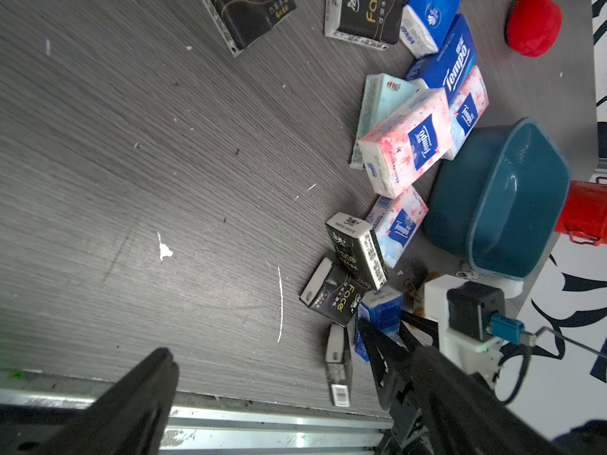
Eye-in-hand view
1. Report the depth value at the spot at pixel (x=69, y=222). Answer in a sentence.
The range from the camera to the spot at pixel (x=69, y=222) is 142 mm.
2. Does the spot at pixel (x=359, y=37) or the spot at pixel (x=14, y=327) sit farther from the camera? Answer in a sentence.
In this photo, of the spot at pixel (x=359, y=37) and the spot at pixel (x=14, y=327), the more distant one is the spot at pixel (x=359, y=37).
3. depth from camera for the spot at pixel (x=60, y=354)
Answer in a sentence.
In this image, the depth of the spot at pixel (x=60, y=354) is roughly 157 mm.
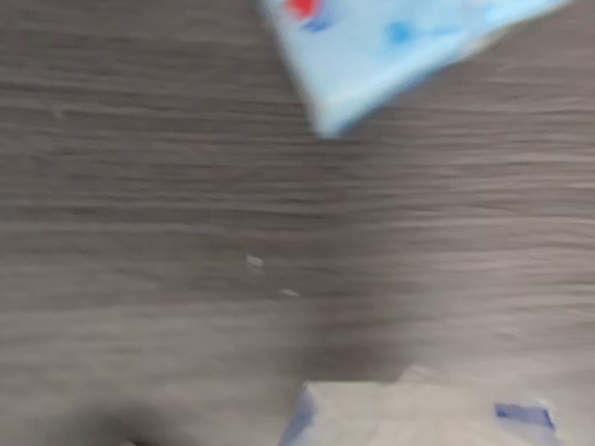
4. Report the depth value at the spot at pixel (x=440, y=126). Answer in a sentence.
The range from the camera to the spot at pixel (x=440, y=126) is 129 mm.
5. Does the spot at pixel (x=366, y=99) or the spot at pixel (x=338, y=203) sit farther from the camera? Answer in a sentence.
In this photo, of the spot at pixel (x=366, y=99) and the spot at pixel (x=338, y=203), the more distant one is the spot at pixel (x=338, y=203).
6. depth from camera for the spot at pixel (x=564, y=109)
Answer in a sentence.
In this image, the depth of the spot at pixel (x=564, y=109) is roughly 129 mm.
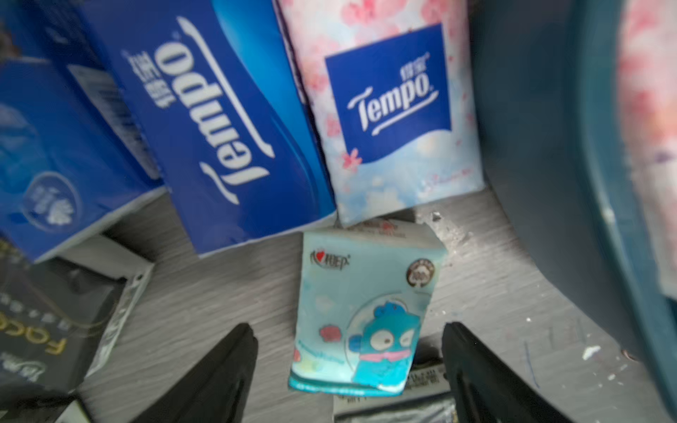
7. Report the depth value at the spot at pixel (x=210, y=176). Answer in a sentence.
The range from the camera to the spot at pixel (x=210, y=176) is 68 mm.
8. Does the spot at pixel (x=469, y=205) or the spot at pixel (x=218, y=112) sit farther from the camera? Answer in a sentence.
In this photo, of the spot at pixel (x=469, y=205) and the spot at pixel (x=218, y=112), the more distant one is the spot at pixel (x=469, y=205).
9. depth from camera for the spot at pixel (x=123, y=172)
Answer in a sentence.
In this image, the depth of the spot at pixel (x=123, y=172) is roughly 69 mm.
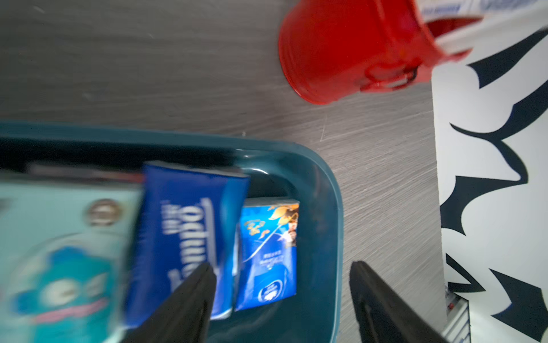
10. Report the depth value at the spot at pixel (x=418, y=155). Answer in a sentence.
The range from the camera to the spot at pixel (x=418, y=155) is 307 mm.
11. Does the spot at pixel (x=113, y=110) or the spot at pixel (x=481, y=255) sit farther from the camera? Answer in a sentence.
In this photo, of the spot at pixel (x=113, y=110) and the spot at pixel (x=481, y=255), the more distant one is the spot at pixel (x=481, y=255).
12. depth from camera for the spot at pixel (x=145, y=296)
Answer in a sentence.
In this image, the depth of the spot at pixel (x=145, y=296) is roughly 86 mm.
